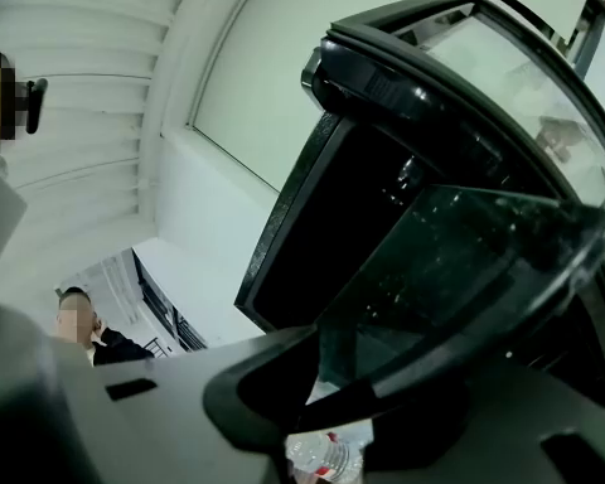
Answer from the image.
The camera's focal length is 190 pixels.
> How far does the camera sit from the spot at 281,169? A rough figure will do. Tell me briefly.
Roughly 1.13 meters from the viewpoint.
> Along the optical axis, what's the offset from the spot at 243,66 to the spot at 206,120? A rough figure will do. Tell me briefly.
0.32 meters more distance.
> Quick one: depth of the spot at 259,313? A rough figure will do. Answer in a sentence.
It's roughly 0.31 meters from the lens.
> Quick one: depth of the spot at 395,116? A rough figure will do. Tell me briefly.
0.12 meters or so.
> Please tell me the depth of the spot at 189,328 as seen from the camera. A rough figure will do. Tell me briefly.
Approximately 3.58 meters.
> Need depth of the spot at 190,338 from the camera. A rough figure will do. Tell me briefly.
3.82 meters or so.
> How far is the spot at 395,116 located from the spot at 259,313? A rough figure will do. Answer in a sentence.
It's about 0.32 meters.
